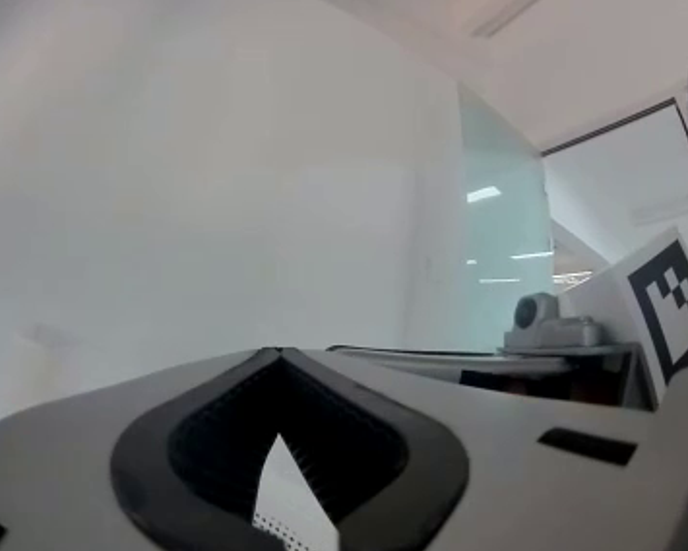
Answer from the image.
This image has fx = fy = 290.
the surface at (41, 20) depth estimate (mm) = 379
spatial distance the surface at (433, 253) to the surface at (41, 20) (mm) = 1670
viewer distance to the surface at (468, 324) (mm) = 1254
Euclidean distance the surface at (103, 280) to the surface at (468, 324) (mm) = 1304
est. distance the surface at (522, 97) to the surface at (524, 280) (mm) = 1355
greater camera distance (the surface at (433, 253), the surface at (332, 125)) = surface at (433, 253)
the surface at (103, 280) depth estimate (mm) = 584
